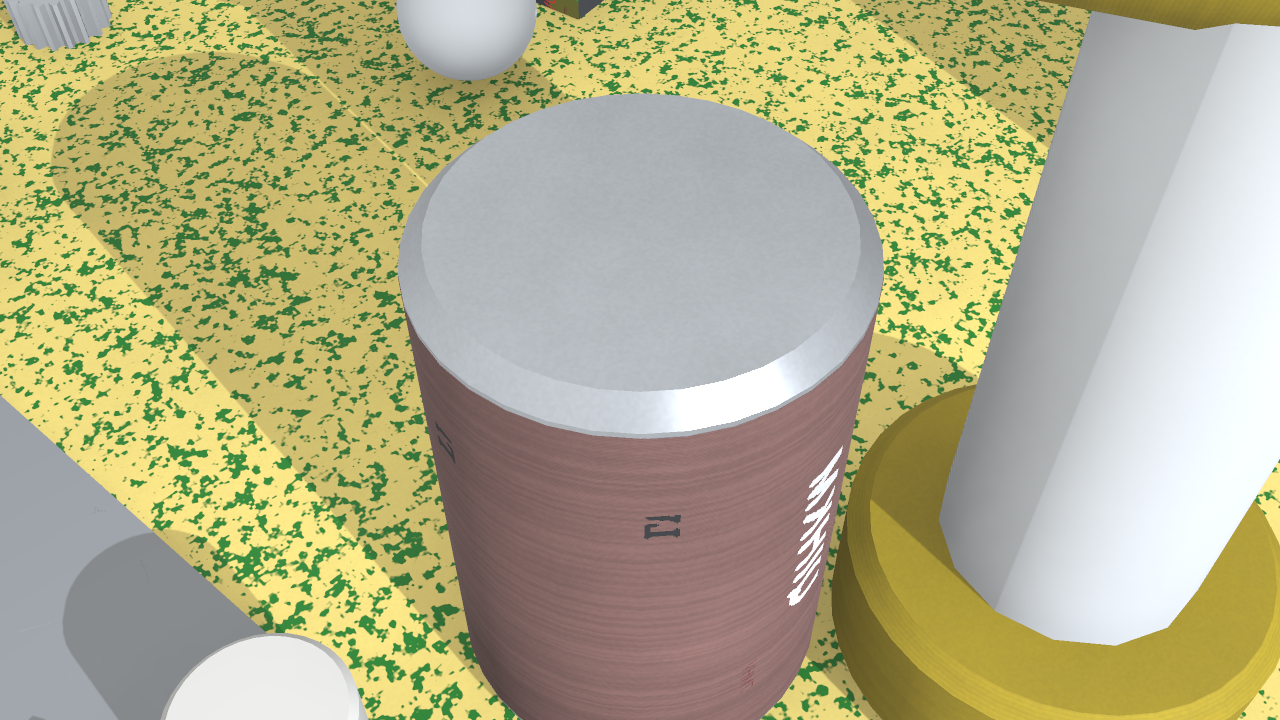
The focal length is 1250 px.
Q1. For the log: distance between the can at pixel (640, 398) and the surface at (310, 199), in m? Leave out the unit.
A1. 0.221

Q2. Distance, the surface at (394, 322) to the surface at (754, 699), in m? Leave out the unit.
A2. 0.144

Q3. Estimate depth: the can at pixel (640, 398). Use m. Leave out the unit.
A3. 0.167

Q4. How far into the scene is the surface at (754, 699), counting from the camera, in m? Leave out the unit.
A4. 0.239

